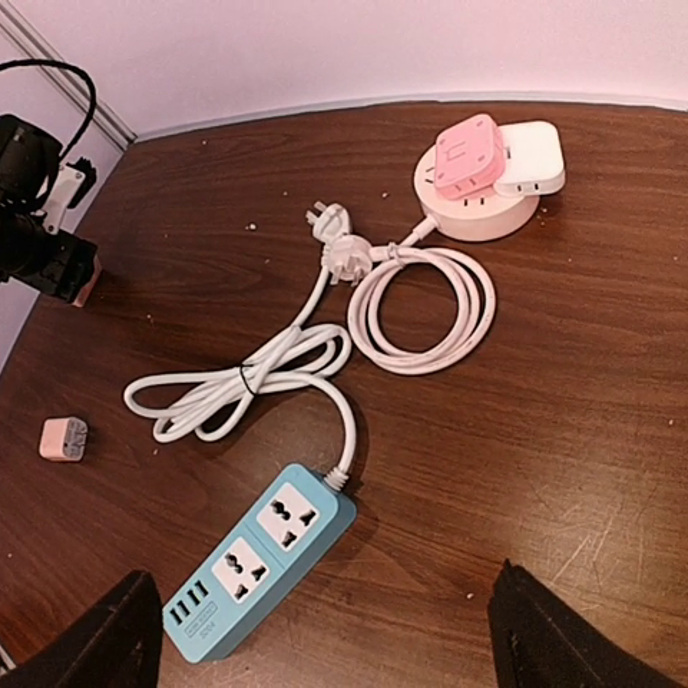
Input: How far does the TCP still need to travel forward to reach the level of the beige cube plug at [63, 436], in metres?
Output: 0.29 metres
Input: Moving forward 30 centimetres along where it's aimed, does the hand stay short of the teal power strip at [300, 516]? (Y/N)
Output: N
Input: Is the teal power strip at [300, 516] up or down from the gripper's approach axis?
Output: down
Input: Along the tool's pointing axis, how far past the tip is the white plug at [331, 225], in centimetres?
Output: 34 centimetres
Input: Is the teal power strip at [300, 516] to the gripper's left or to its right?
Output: left
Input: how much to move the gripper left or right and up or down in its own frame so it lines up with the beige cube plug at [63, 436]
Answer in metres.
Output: left: 0.25 metres; down: 0.17 metres
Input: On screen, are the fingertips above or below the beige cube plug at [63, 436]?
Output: below
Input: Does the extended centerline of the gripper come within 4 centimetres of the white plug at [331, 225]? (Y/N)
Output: Y
